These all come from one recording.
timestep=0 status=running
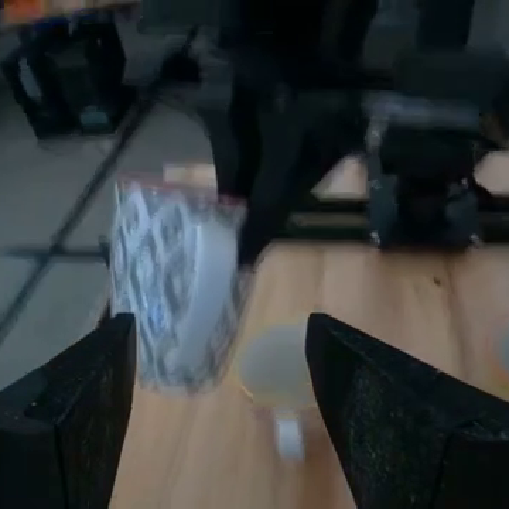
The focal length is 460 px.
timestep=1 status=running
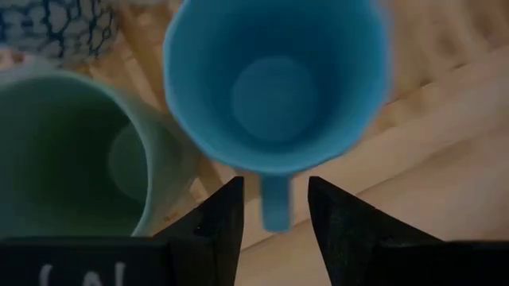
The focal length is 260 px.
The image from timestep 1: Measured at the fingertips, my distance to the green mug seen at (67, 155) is 0.14 metres.
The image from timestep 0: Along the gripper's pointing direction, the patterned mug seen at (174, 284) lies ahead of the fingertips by 0.10 metres.
